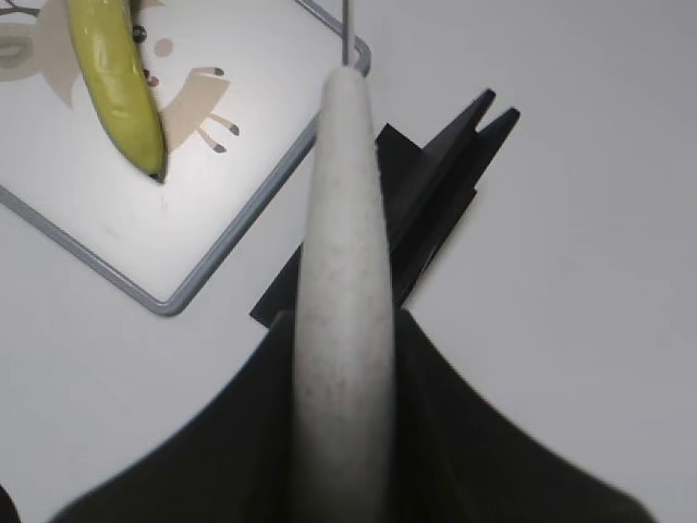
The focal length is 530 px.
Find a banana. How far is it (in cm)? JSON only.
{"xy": [100, 22], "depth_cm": 30.6}
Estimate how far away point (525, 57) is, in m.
0.382
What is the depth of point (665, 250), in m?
0.389
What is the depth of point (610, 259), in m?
0.382
